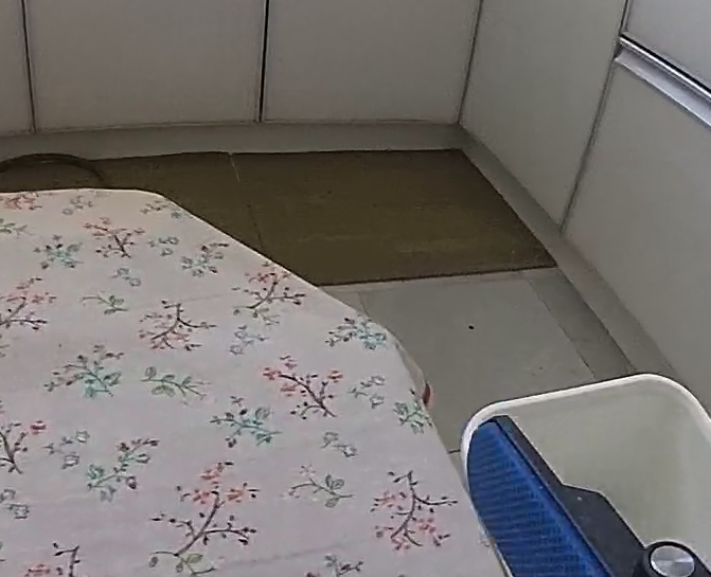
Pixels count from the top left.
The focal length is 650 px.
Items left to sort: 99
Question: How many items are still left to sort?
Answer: There are 99 items left to sort.

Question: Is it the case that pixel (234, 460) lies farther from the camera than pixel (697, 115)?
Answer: no

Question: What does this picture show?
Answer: It shows a surface covered with a flower-patterned cloth beside pale cabinets, with a white open-topped bin and a blue and black object in the lower right corner.

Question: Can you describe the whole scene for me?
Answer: A pale cloth printed with small flowering sprigs fills the left and lower part of the view. Behind it, light-coloured cabinets meet at a corner above a tiled floor with a brownish-olive area on it. At the lower right is a white open-topped container, with a blue textured and black object with a silver-topped knob in front of it.

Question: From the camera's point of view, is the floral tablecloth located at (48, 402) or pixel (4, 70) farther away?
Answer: pixel (4, 70)

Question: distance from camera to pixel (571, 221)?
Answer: 97 centimetres

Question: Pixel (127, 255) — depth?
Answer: 51 centimetres

